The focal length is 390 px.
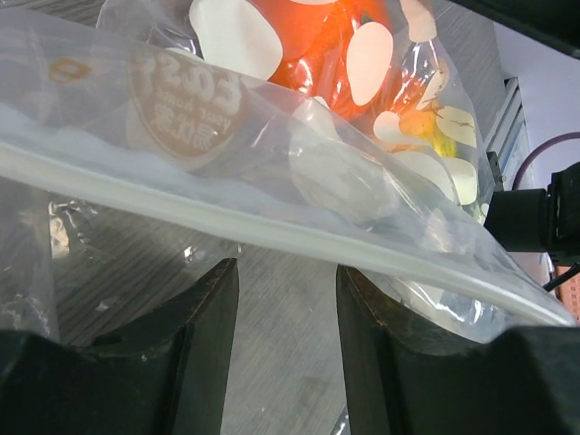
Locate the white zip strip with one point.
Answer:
(272, 235)

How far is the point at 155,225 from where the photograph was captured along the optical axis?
14.5 cm

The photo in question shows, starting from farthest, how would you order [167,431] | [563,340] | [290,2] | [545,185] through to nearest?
[545,185], [290,2], [167,431], [563,340]

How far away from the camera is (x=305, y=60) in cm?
12.8

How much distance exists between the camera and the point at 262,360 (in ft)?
0.601

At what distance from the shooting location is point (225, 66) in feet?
0.381

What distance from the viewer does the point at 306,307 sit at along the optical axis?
20.9cm

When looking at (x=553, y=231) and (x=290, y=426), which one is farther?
(x=553, y=231)

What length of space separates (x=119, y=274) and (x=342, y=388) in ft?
0.511

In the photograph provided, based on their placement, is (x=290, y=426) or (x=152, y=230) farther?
(x=290, y=426)

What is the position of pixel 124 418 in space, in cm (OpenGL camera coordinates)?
(-2.4, -2.9, -5.5)

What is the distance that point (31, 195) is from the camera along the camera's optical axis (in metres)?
0.116

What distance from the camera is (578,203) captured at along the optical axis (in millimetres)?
318

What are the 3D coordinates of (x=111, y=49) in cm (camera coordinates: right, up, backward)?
(-5.6, 5.2, -12.1)

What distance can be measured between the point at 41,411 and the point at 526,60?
0.695 meters

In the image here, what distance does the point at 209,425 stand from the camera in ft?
0.319

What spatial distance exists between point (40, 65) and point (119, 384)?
0.343 ft

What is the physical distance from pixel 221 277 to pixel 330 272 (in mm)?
113
